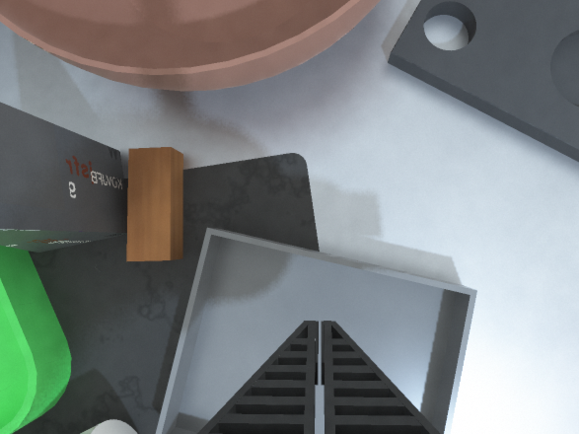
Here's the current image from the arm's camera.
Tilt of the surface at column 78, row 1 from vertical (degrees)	50°
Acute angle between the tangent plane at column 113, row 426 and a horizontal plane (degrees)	90°
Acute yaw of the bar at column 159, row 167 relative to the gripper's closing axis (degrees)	88°
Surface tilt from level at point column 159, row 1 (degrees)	0°
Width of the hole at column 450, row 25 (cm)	3.0cm
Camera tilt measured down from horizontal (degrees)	83°
